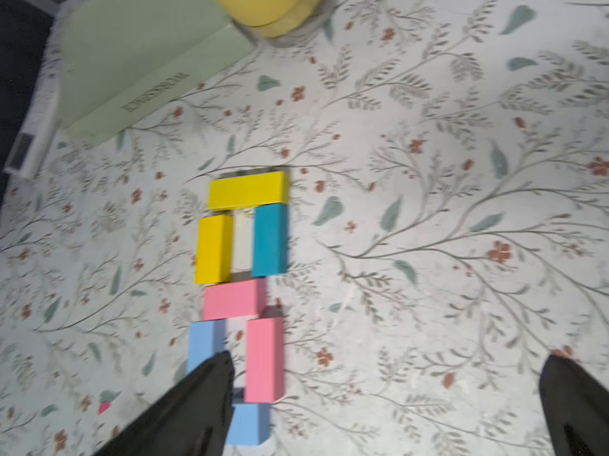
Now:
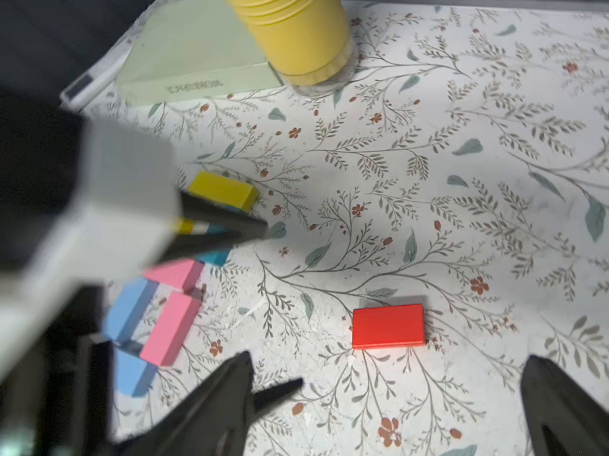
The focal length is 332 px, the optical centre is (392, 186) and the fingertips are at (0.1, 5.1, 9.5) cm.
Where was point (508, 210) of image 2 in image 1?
[599, 68]
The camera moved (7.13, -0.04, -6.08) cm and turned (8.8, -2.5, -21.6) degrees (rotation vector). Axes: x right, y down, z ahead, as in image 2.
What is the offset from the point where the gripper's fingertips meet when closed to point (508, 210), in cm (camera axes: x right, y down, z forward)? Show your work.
Same point in image 1: (599, 68)
Lens distortion: small
Without the rotation = (599, 68) rotated by (-8.8, 2.5, 21.6) degrees = (634, 205)
Parallax in x = 634 - 508 = 126 px
Pixels from centre = 634 - 392 = 242 px
Depth = (focal length × move right - pixels from centre × move ahead) / parallax = (332 × 7.13 - 242 × (-6.08)) / 126 = (2367.16 - (-1471.36)) / 126 = 3838.52 / 126 = 30.5 cm
Right of the camera ≈ 10.7 cm
Down from the camera ≈ 2.0 cm
Offset = (right, down, depth) - fingertips = (10.7, 2.0, 30.5) - (0.1, 5.1, 9.5) = (10.6, -3.1, 21.0) cm
Would the fingertips close on that exact spot? no
